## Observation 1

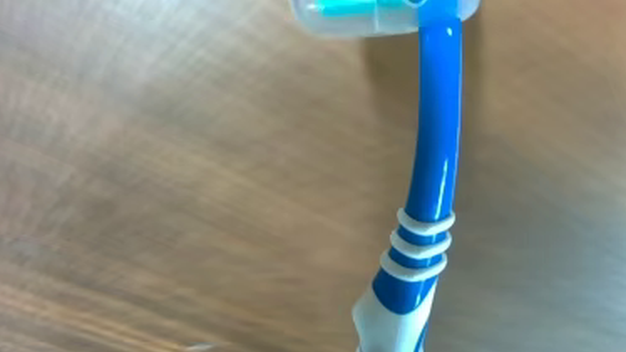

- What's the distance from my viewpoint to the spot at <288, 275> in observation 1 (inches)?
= 4.8
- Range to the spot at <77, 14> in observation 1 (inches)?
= 4.3
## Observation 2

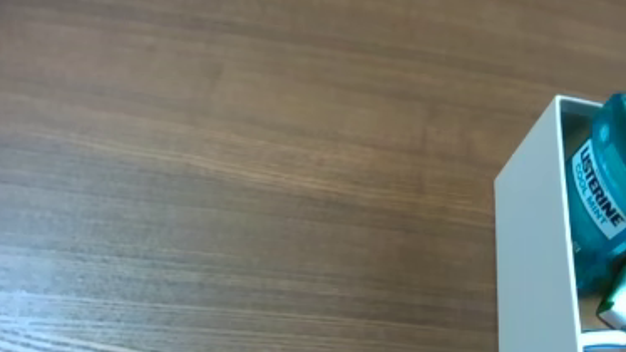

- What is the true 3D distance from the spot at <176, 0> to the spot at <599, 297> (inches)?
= 15.7
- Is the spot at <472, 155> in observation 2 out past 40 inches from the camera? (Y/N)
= N.
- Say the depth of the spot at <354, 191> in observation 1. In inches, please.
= 4.6
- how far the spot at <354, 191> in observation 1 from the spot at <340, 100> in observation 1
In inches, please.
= 0.8
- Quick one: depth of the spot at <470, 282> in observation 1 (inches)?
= 4.8
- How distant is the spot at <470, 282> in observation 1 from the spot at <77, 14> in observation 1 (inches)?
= 3.8
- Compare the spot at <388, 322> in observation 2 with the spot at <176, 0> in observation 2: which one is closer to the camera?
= spot at <388, 322> in observation 2
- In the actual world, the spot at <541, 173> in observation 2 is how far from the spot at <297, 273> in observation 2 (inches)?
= 6.5
